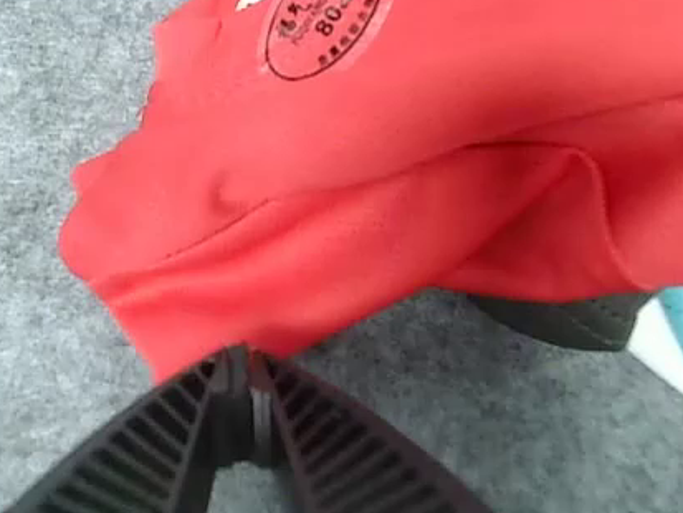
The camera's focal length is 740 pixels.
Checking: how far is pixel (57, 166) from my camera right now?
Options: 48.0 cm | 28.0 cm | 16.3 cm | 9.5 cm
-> 16.3 cm
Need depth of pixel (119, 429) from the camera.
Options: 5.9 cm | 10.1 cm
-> 10.1 cm
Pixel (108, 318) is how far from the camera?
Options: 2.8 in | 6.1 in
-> 6.1 in
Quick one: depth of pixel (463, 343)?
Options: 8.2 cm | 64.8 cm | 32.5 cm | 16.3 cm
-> 16.3 cm
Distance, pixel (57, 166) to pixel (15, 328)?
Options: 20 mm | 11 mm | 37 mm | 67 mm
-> 37 mm
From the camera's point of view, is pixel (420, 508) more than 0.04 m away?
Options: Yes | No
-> Yes
